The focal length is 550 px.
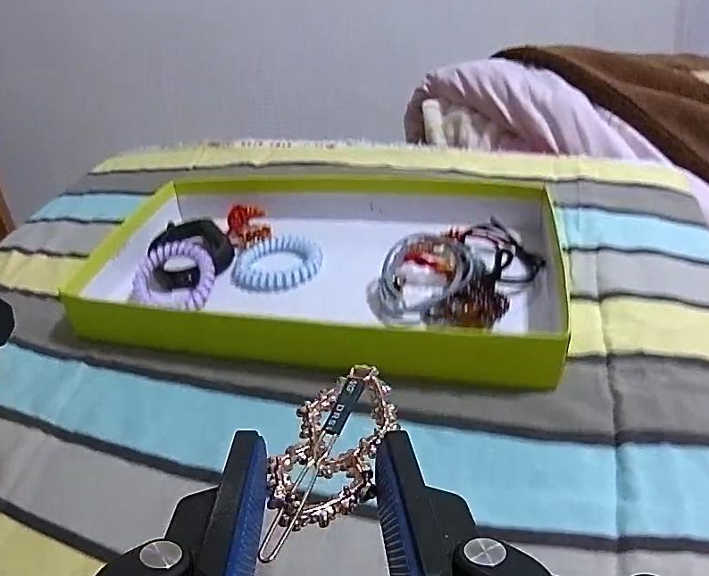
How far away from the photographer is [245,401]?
25.9 cm

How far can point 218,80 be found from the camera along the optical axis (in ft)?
4.168

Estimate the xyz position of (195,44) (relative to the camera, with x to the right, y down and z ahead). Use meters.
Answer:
(-0.377, -0.598, 1.205)

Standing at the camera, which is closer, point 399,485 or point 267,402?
point 399,485

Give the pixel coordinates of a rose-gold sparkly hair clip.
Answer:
(334, 454)

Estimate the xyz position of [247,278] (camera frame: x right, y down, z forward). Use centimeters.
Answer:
(-6.4, -0.6, 32.6)

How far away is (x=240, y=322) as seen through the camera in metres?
0.262

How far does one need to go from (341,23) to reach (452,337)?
123.4 cm

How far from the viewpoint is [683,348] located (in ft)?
0.824

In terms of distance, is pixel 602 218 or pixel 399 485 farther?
pixel 602 218

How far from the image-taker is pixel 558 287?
275 millimetres

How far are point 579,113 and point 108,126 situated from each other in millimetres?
1136

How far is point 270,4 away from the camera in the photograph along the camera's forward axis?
1.197 meters

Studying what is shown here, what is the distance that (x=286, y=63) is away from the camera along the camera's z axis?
1293 mm

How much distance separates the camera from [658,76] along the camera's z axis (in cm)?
62.0

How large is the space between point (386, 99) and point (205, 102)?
47.3 cm

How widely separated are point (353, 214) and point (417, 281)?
3.56 inches

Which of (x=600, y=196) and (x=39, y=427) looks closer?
(x=39, y=427)
